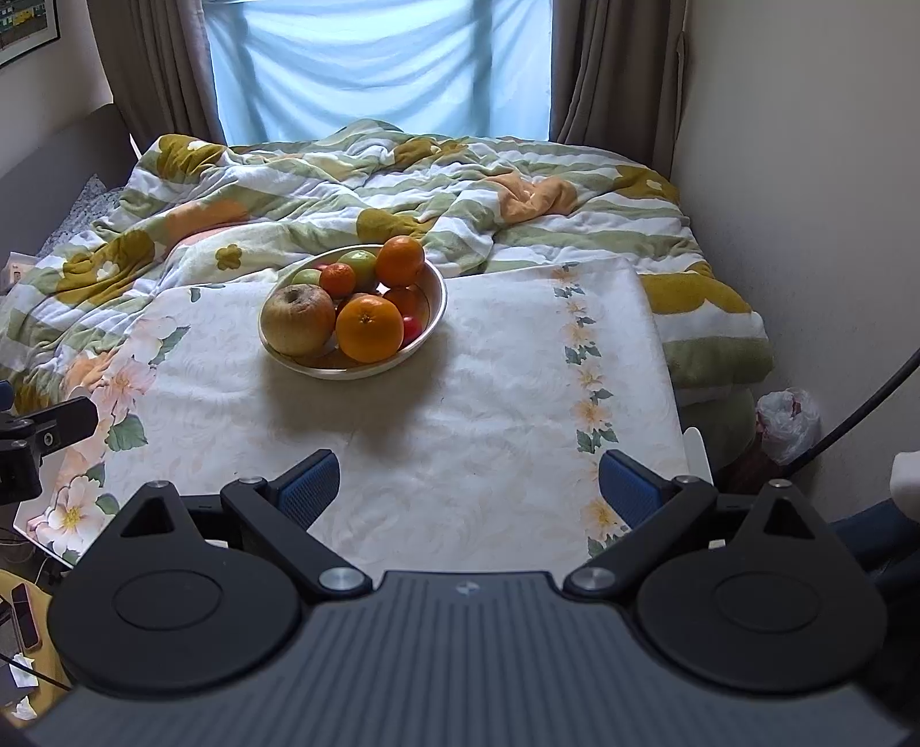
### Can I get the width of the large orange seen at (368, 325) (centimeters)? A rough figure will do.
About 6 cm, judging by the image.

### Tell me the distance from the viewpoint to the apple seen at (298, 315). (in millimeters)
Somewhere near 350 mm.

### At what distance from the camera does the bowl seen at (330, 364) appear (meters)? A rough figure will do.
Its depth is about 0.38 m.

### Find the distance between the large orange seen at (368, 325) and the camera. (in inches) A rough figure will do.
Approximately 13 in.

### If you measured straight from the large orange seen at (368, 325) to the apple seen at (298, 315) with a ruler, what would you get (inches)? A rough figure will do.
Around 3 in, point to point.

